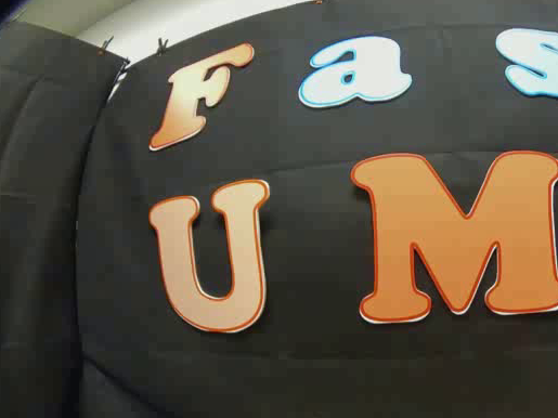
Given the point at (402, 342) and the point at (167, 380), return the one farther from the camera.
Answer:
point at (167, 380)
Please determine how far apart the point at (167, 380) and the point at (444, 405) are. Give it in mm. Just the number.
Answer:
655
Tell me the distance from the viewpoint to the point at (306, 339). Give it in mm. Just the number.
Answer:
609
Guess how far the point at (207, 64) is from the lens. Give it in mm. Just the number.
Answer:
923
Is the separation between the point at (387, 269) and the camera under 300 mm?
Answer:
no
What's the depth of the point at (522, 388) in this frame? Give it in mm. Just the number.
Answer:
424
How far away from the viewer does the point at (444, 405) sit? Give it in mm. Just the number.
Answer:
485
